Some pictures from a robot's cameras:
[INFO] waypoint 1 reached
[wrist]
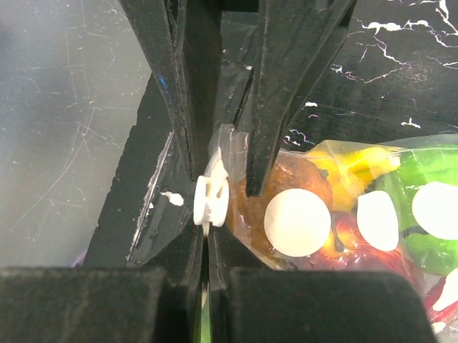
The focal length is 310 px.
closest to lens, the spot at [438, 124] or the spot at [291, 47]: The spot at [291, 47]
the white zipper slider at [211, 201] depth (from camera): 10 centimetres
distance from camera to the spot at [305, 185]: 15 centimetres
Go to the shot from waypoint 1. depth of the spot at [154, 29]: 9 centimetres
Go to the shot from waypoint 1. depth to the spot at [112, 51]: 39 centimetres
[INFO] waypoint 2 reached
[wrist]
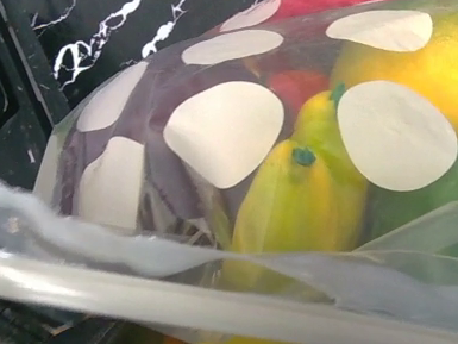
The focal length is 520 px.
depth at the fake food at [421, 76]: 12 centimetres
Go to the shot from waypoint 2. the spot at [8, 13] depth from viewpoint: 41 centimetres
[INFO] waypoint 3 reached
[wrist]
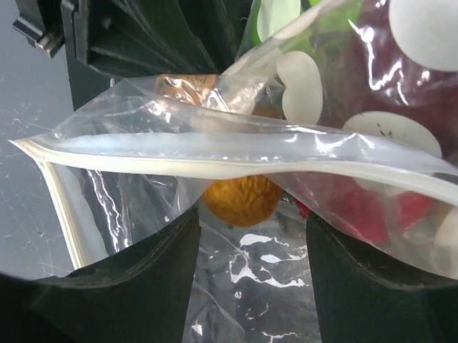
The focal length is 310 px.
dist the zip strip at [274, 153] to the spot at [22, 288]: 7 centimetres
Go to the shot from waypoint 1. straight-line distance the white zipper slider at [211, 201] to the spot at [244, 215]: 4 centimetres
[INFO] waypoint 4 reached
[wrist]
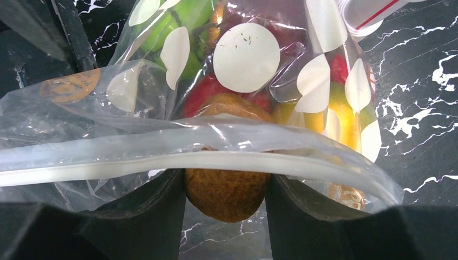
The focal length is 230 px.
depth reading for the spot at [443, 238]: 3 centimetres
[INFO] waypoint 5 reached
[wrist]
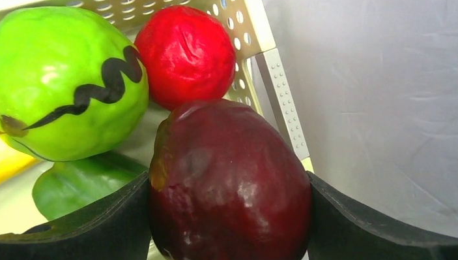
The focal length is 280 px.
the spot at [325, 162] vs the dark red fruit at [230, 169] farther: The spot at [325, 162]
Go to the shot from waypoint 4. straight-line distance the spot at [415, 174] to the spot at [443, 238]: 25 centimetres
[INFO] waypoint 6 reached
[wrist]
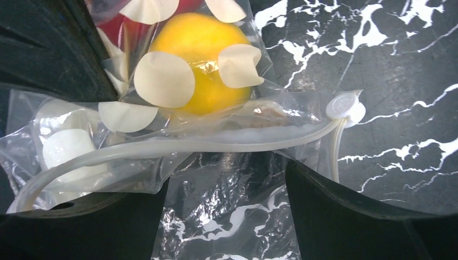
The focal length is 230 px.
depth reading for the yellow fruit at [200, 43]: 11 centimetres
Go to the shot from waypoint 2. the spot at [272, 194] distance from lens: 11 centimetres
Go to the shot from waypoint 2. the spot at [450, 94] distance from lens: 12 centimetres
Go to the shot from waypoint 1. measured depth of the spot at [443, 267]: 16 centimetres
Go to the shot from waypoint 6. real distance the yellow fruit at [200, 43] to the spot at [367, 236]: 10 centimetres
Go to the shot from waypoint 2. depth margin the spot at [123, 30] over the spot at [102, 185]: 22 centimetres
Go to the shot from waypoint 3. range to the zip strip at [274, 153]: 10 centimetres
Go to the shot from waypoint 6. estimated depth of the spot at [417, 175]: 17 centimetres
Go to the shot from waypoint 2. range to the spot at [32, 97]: 39 centimetres
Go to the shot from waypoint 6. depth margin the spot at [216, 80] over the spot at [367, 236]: 6 centimetres
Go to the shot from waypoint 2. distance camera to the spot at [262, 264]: 9 centimetres
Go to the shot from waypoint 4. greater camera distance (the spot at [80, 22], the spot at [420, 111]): The spot at [80, 22]
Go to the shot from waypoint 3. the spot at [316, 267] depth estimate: 12 centimetres
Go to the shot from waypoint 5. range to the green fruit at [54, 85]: 12 centimetres
